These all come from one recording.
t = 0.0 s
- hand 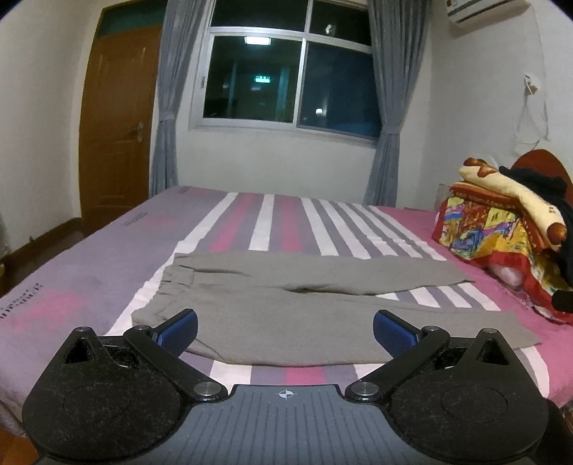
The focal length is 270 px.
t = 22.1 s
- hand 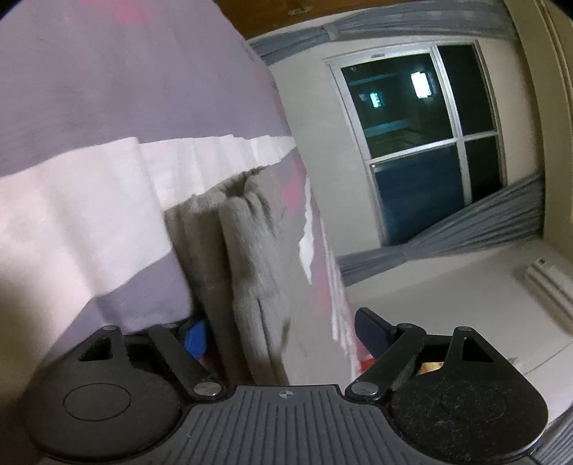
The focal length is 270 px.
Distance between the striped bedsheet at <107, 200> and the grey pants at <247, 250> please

Roughly 0.2 feet.

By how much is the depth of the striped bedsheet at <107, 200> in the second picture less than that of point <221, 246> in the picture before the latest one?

2.1 feet.

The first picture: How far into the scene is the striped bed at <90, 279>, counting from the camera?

Roughly 1.6 feet.

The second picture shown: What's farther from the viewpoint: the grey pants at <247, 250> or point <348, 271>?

Point <348, 271>.

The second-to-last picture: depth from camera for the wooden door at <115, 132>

Roughly 5.6 feet.

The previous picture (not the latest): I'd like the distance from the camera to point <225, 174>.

Roughly 6.6 feet.

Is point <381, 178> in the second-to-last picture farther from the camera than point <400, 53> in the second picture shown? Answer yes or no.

Yes.

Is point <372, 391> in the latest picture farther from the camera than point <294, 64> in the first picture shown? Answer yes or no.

No.

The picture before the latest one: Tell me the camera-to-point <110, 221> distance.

Roughly 6.4 feet.

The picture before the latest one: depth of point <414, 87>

Roughly 6.1 feet.

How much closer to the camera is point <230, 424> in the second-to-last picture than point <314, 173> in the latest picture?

6.0 feet.

